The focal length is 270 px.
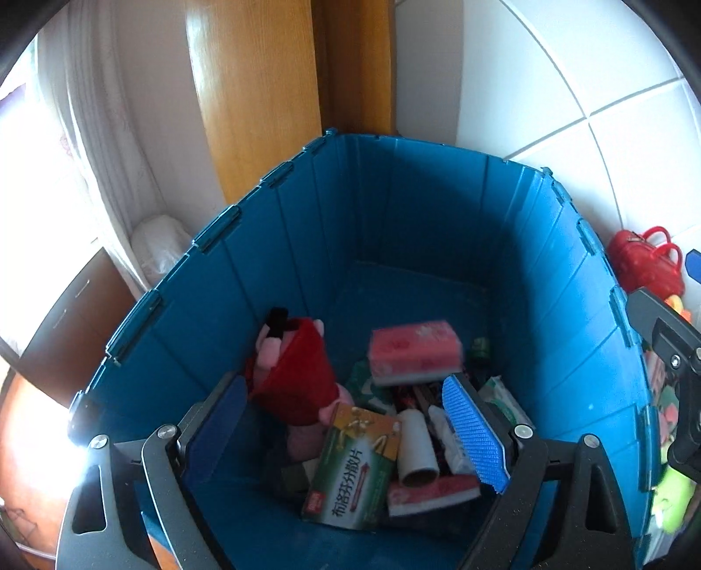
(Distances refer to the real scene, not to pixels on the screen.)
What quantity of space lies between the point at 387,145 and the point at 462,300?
0.342 meters

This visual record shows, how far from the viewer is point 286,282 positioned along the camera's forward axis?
344 mm

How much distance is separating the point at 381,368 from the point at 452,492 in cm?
19.0

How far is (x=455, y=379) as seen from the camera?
0.098 m

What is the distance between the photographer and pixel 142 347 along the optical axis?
154 mm

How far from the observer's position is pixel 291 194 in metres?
0.318

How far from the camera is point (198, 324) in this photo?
0.209m

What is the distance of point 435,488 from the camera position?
0.244 metres

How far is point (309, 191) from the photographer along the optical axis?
359 mm

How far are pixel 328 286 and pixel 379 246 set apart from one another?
0.166 metres

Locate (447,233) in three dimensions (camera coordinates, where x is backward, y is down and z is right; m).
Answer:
(-0.500, -0.132, 0.204)

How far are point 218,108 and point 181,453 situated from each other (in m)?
0.634

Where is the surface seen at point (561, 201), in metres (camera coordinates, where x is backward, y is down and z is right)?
(-0.266, -0.137, 0.298)

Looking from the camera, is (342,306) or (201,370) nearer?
(201,370)

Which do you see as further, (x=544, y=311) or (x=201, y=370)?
(x=544, y=311)

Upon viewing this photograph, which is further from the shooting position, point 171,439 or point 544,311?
point 544,311

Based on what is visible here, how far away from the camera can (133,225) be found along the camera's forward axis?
84.4 cm

